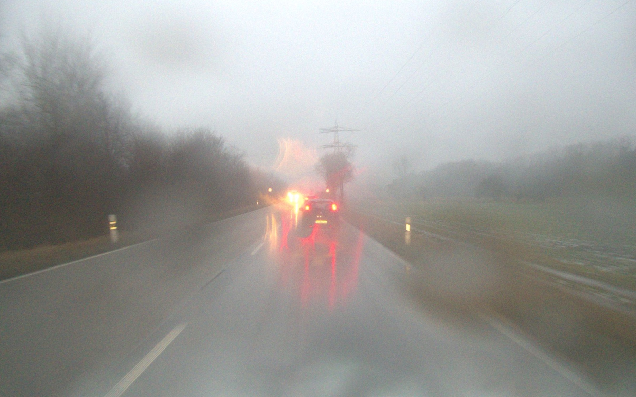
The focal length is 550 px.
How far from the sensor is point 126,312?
737 centimetres

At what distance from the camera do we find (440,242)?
16068 millimetres

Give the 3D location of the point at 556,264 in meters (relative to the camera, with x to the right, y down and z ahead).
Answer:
(9.60, 2.52, 21.95)

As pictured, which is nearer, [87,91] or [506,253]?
[87,91]

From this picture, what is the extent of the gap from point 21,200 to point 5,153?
5.61ft

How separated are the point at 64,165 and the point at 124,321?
55.8 feet

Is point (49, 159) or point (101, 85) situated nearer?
point (49, 159)

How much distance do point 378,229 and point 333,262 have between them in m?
5.51

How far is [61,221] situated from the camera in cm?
2184

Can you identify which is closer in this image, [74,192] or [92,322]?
[92,322]

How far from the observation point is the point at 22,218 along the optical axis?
19122 mm

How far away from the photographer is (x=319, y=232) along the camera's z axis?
22.6 m

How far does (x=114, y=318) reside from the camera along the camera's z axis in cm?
696

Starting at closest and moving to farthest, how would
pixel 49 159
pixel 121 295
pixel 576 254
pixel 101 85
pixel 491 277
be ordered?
1. pixel 121 295
2. pixel 491 277
3. pixel 49 159
4. pixel 101 85
5. pixel 576 254

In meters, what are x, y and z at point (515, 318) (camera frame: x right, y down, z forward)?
(2.57, 1.49, 7.10)

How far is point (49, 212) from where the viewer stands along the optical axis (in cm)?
2127

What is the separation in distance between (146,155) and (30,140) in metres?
13.4

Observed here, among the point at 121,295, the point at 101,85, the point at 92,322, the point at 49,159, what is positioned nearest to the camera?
the point at 92,322

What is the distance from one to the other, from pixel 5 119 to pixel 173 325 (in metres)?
16.2

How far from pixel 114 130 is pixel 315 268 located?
15356mm

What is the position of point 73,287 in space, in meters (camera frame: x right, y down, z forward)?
(-4.10, 1.42, 9.23)

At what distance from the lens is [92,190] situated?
2375 centimetres

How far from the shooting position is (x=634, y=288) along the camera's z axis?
53.0 ft
